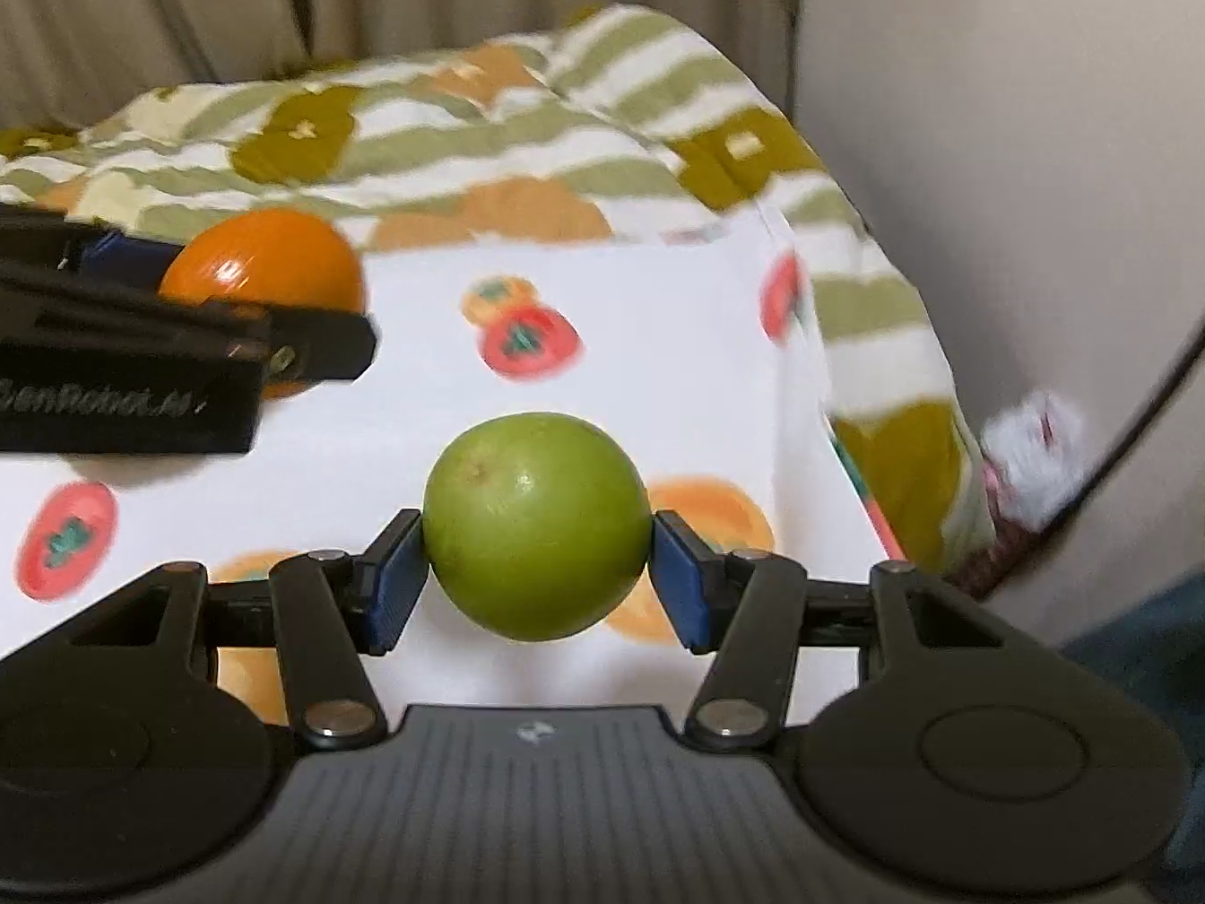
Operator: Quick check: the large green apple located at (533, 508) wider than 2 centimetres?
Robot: yes
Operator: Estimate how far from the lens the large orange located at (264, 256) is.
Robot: The distance between the lens and the large orange located at (264, 256) is 16.2 centimetres.
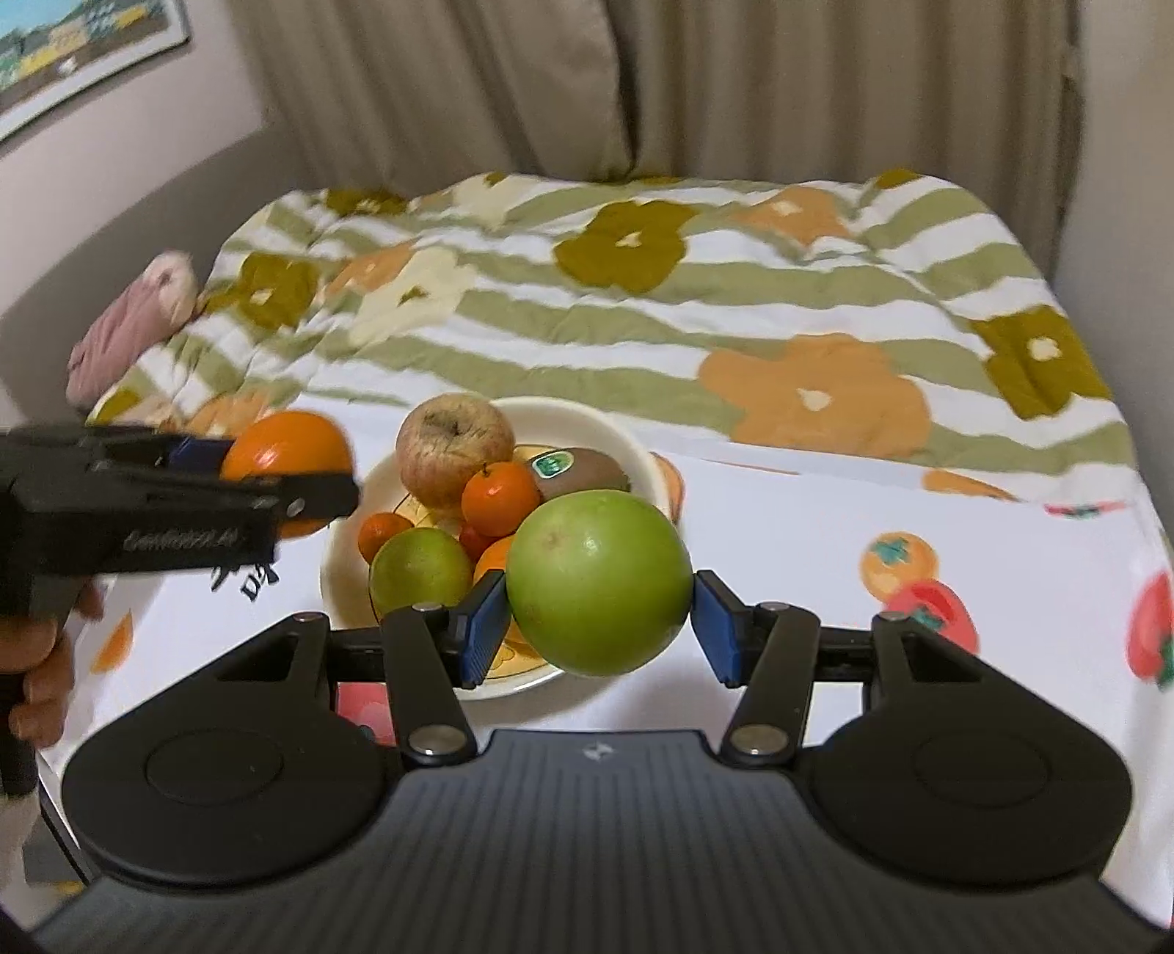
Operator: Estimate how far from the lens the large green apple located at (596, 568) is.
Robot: The distance between the lens and the large green apple located at (596, 568) is 12.0 centimetres.
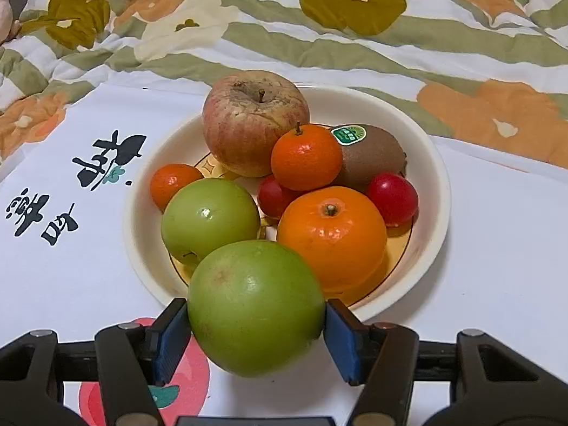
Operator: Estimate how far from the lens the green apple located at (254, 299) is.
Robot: The distance between the lens and the green apple located at (254, 299) is 12.0 centimetres.
